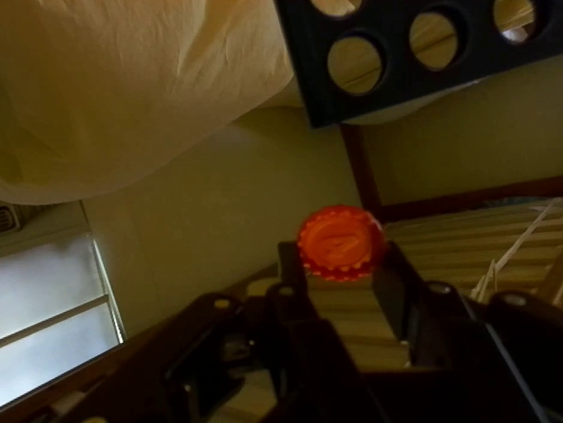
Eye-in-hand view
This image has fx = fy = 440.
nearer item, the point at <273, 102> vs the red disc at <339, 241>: the red disc at <339, 241>
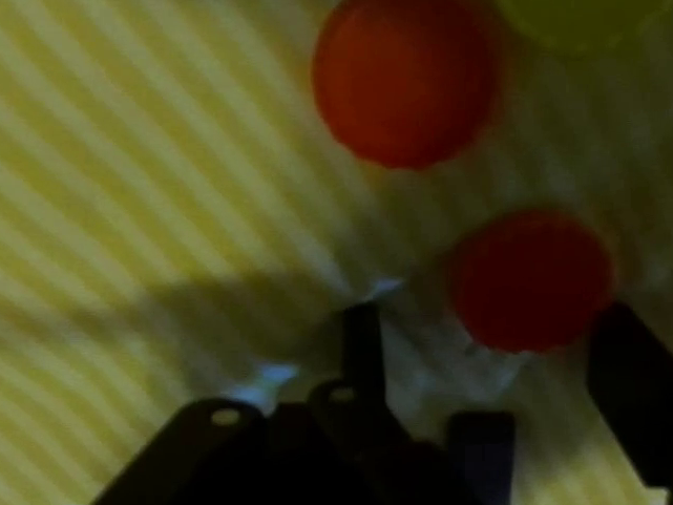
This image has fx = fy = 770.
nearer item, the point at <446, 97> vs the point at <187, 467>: the point at <187, 467>
